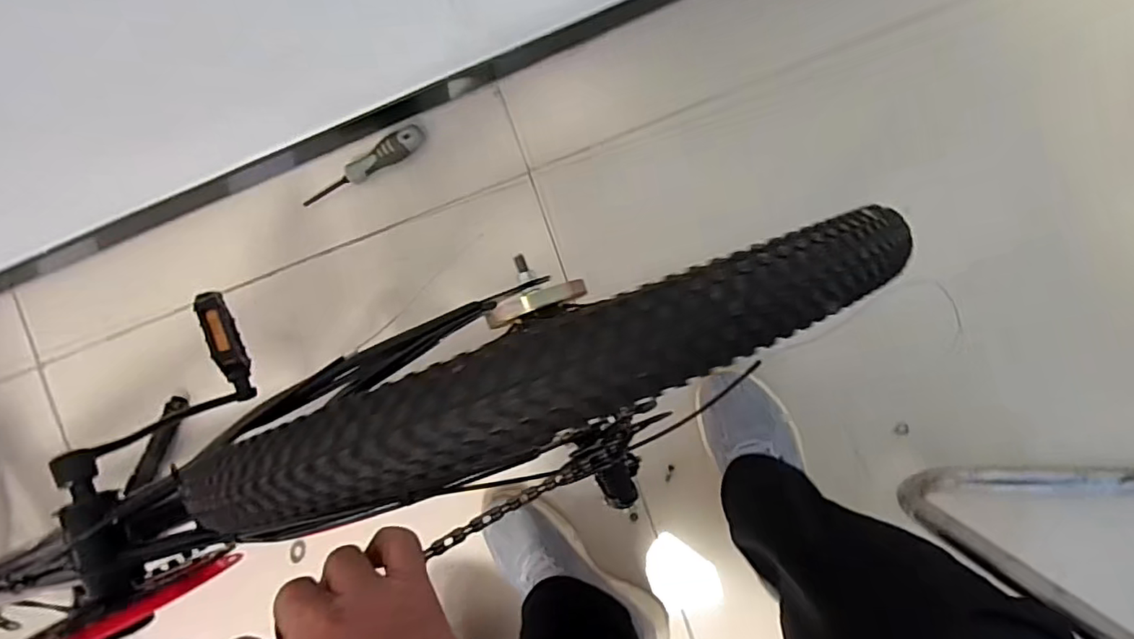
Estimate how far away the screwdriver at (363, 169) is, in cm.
76.4
